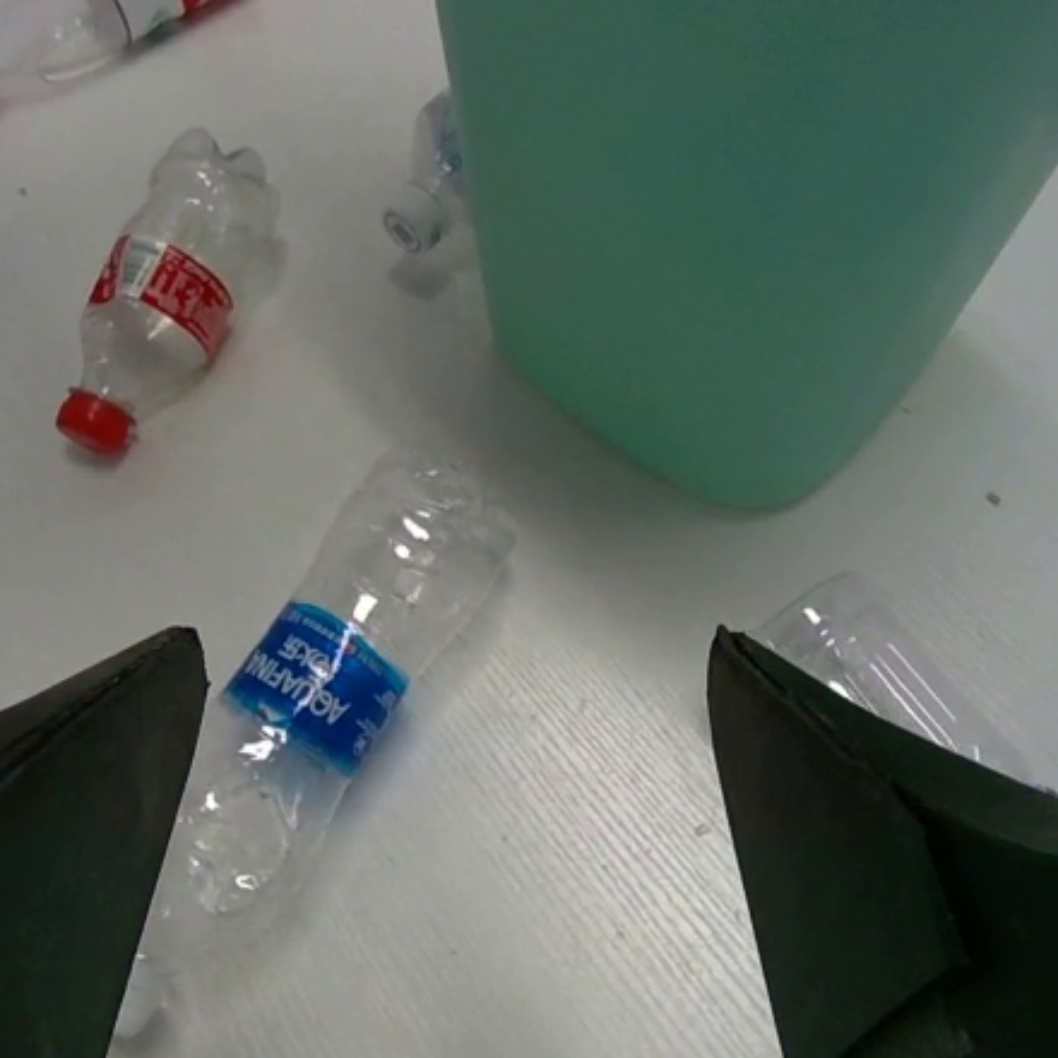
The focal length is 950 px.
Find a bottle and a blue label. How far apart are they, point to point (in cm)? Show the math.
Bottle: pixel (181, 275), depth ≈ 42.5 cm
Blue label: pixel (313, 679), depth ≈ 32.6 cm
Gap in the image plane ≈ 18.6 cm
Depth gap = 42.5 − 32.6 = 9.9 cm
Distance = √(gap in the image plane² + depth gap²) = √(18.6² + 9.9²) = 21.1 cm
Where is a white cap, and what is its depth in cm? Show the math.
Location: (414, 220)
Opposite edges: (394, 241), (437, 198)
Size in pixels = √((437 − 394)² + (241 − 198)²) = 61 px
Actual size ≈ 3.0 cm
Depth = focal length × actual size ÷ size in pixels = 950 × 3.0 ÷ 61 = 46.7 cm
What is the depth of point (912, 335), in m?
0.306
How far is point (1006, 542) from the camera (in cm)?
40.0
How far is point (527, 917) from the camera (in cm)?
34.0
